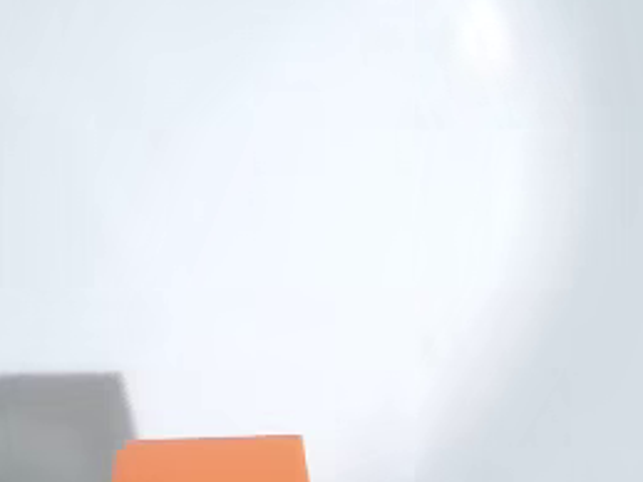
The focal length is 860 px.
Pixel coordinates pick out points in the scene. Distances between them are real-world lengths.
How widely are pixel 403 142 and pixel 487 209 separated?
0.017 metres

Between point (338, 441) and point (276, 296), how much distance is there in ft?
0.079

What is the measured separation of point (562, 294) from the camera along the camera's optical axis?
0.134m

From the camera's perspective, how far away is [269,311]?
0.442ft

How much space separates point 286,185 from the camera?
140mm

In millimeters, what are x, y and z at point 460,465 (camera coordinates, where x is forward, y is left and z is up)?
(126, -20, -32)

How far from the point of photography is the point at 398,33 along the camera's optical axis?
14.5cm

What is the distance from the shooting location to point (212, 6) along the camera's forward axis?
0.145m

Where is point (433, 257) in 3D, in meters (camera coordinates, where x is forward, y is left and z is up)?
(0.137, -0.017, -0.003)

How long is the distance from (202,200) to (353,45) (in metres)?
0.035

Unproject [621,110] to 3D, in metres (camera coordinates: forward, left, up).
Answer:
(0.139, -0.044, 0.019)

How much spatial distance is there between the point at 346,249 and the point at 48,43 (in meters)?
0.061

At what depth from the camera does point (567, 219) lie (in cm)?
13.7

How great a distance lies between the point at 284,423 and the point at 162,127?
2.04 inches

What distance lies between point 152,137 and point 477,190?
0.052 metres

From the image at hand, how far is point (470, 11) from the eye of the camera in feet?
0.475

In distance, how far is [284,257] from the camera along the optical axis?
137 millimetres

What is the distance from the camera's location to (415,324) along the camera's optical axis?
0.442ft
